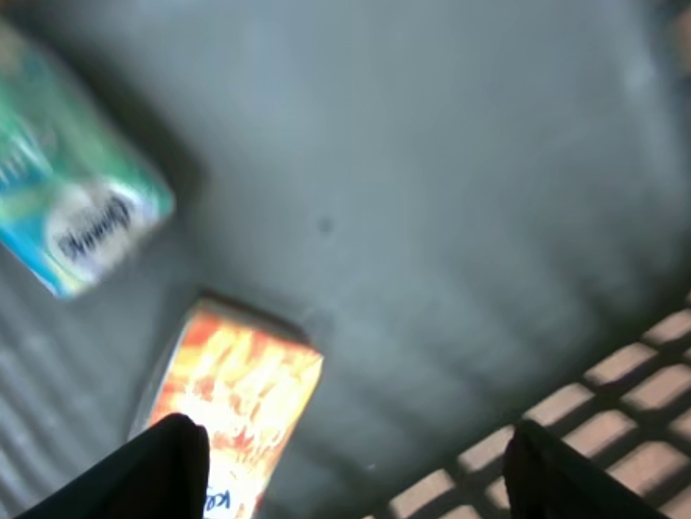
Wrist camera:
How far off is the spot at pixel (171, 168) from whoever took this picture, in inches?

7.6 in

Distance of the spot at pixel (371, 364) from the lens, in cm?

22.4 cm

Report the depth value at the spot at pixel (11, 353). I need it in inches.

7.4 in

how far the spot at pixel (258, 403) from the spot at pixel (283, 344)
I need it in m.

0.024 m

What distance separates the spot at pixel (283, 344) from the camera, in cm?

19.0 cm

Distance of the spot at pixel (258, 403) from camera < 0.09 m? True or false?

false

